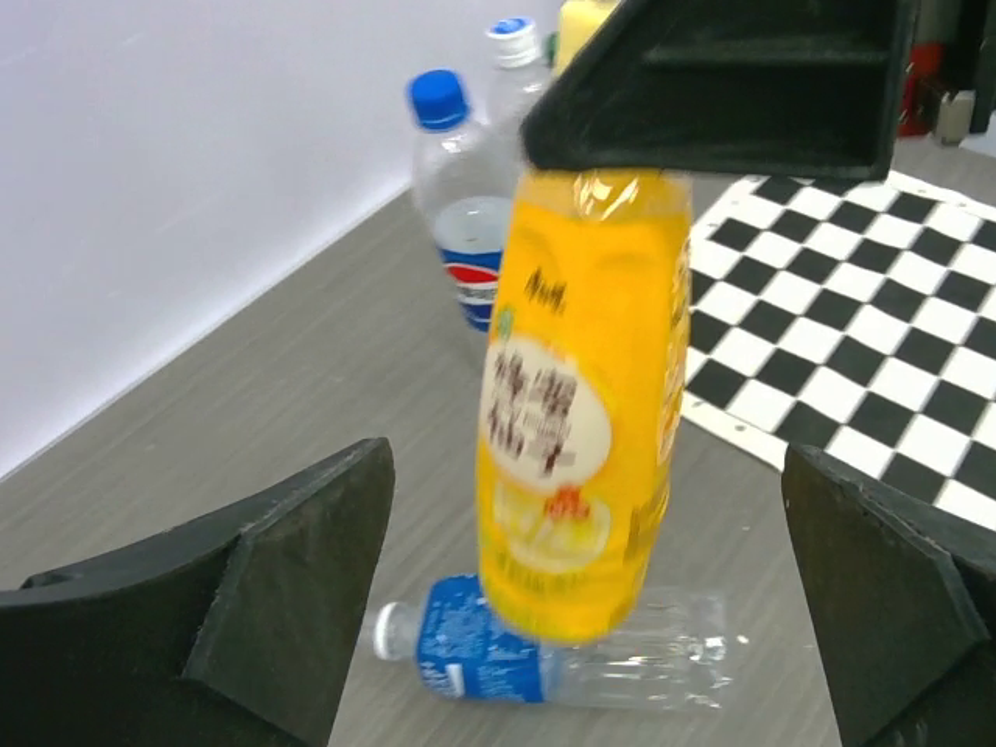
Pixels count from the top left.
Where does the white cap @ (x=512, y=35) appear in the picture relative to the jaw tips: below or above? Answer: above
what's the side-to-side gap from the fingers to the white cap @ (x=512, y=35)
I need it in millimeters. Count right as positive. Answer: -50
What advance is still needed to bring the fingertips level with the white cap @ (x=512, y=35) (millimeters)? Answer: 364
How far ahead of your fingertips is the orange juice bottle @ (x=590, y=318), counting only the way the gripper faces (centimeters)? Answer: 4.6
